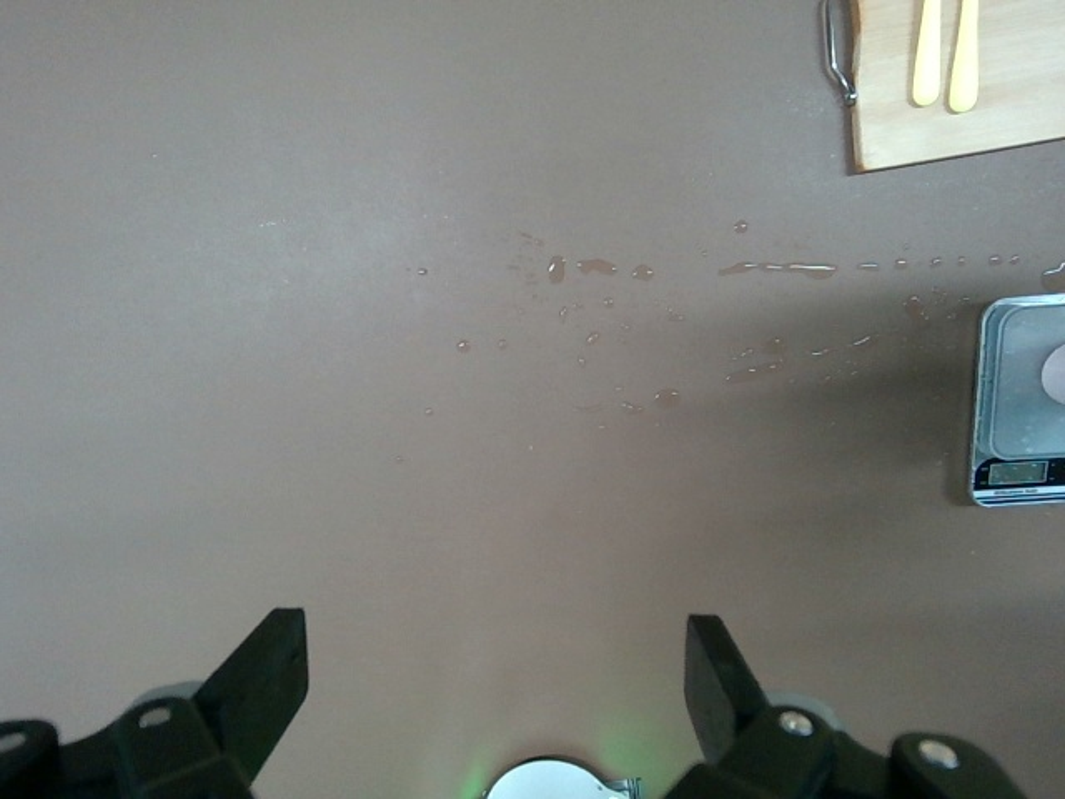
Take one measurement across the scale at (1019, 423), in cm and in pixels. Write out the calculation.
Real size ≈ 20.1 cm
Edges: (1017, 298), (1017, 503)
Size in pixels = 503 − 298 = 205 px
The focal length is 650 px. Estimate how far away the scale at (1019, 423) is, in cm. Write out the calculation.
Depth = focal length × real size ÷ size in pixels = 650 × 20.1 ÷ 205 = 63.7 cm
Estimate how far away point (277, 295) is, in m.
0.618
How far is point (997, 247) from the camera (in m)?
0.597
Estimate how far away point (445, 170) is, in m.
0.590
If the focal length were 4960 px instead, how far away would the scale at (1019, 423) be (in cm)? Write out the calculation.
Depth = focal length × real size ÷ size in pixels = 4960 × 20.1 ÷ 205 = 486.3 cm
